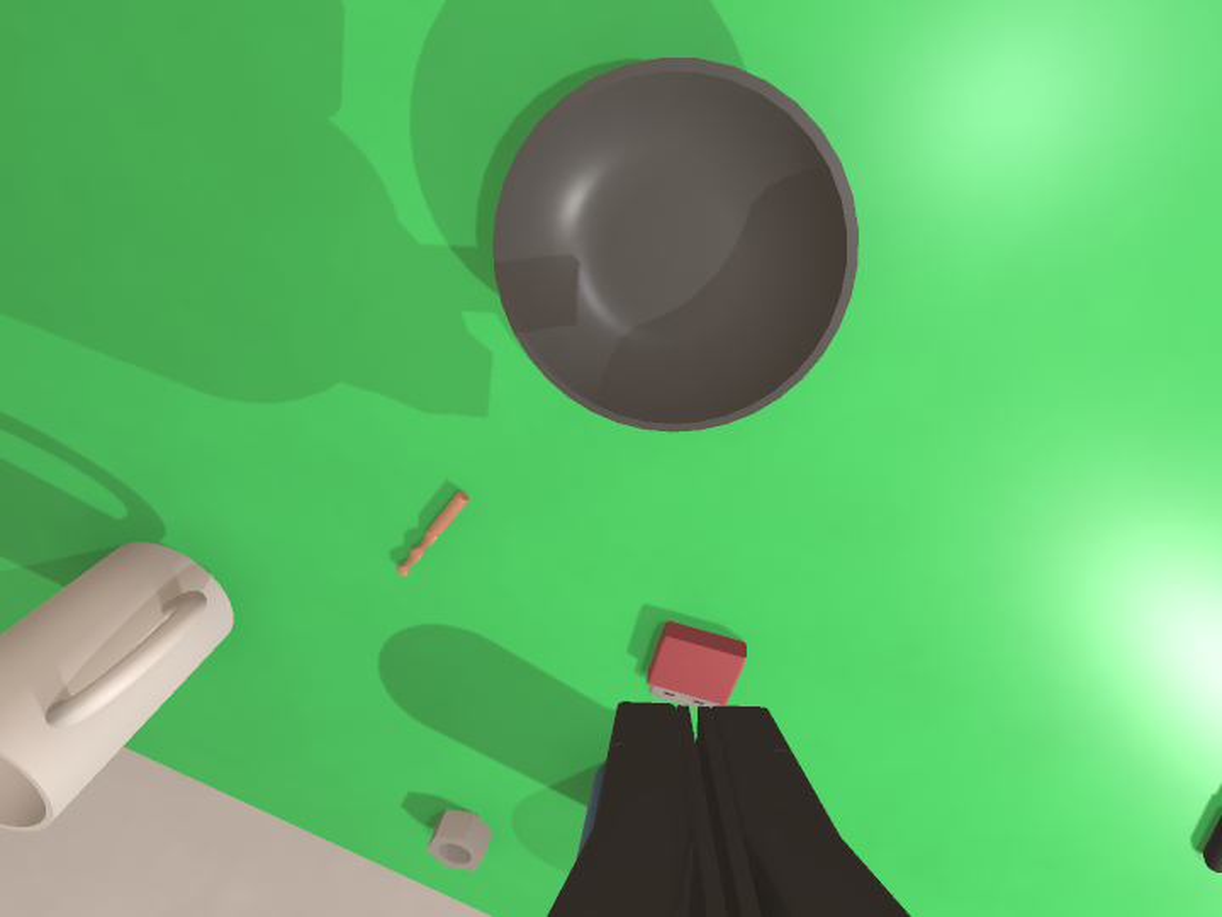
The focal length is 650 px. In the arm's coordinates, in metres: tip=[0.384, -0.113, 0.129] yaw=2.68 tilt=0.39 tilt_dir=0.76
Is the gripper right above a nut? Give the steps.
Nut: pixel (464, 834)
Spot straight below the gripper: (721, 346)
Gap right in the picture: about -0.120 m
Gap up in the picture: about -0.312 m
Picture right, in the arm's axes = (cos(yaw), sin(yaw)) = (cos(2.68), sin(2.68)) = (-0.895, 0.445)
Picture up, in the arm's axes = (-sin(yaw), cos(yaw)) = (-0.445, -0.895)
Move = gap right * picture right + gap up * picture up = -0.120 * (-0.895, 0.445) + (-0.312) * (-0.445, -0.895) = (0.246, 0.226) m
New position = tip + move = (0.384, -0.113) + (0.246, 0.226) = (0.630, 0.113) m
Distance to move = sqrt(0.246^2 + 0.226^2) = 0.334 m
Lined up (within 0.02 m)? 0.334 >= 0.02, so no
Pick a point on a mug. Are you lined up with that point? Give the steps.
Mug: pixel (84, 652)
Spot straight below the gripper: (721, 346)
Gap right in the picture: about -0.252 m
Gap up in the picture: about -0.136 m
Picture right, in the arm's axes = (cos(yaw), sin(yaw)) = (cos(2.68), sin(2.68)) = (-0.895, 0.445)
Picture up, in the arm's axes = (-sin(yaw), cos(yaw)) = (-0.445, -0.895)
Move = gap right * picture right + gap up * picture up = -0.252 * (-0.895, 0.445) + (-0.136) * (-0.445, -0.895) = (0.286, 0.010) m
New position = tip + move = (0.384, -0.113) + (0.286, 0.010) = (0.670, -0.103) m
Distance to move = sqrt(0.286^2 + 0.010^2) = 0.286 m
Lined up (within 0.02 m)? 0.286 >= 0.02, so no
